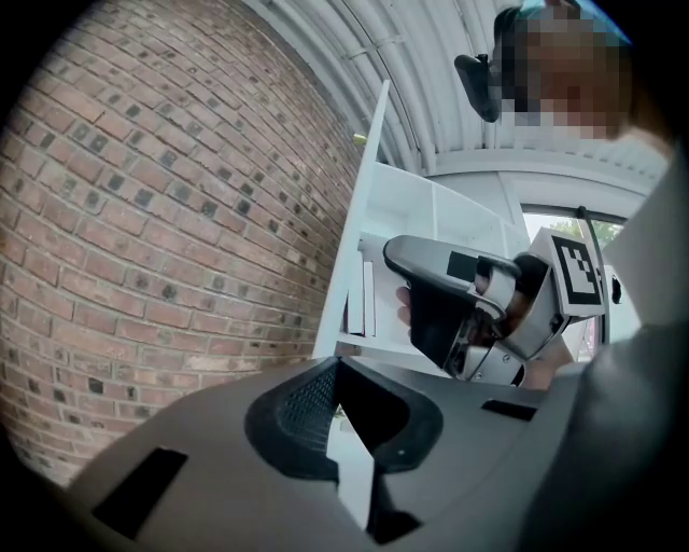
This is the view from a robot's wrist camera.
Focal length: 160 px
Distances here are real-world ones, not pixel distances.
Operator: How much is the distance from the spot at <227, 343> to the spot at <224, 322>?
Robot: Approximately 6.6 centimeters
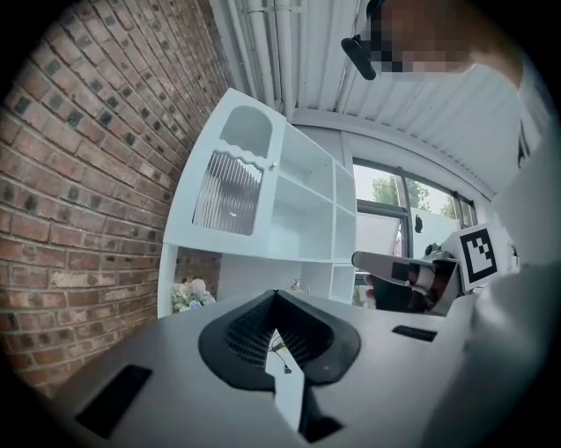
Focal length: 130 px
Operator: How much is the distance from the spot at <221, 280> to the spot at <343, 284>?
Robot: Approximately 95.7 centimeters
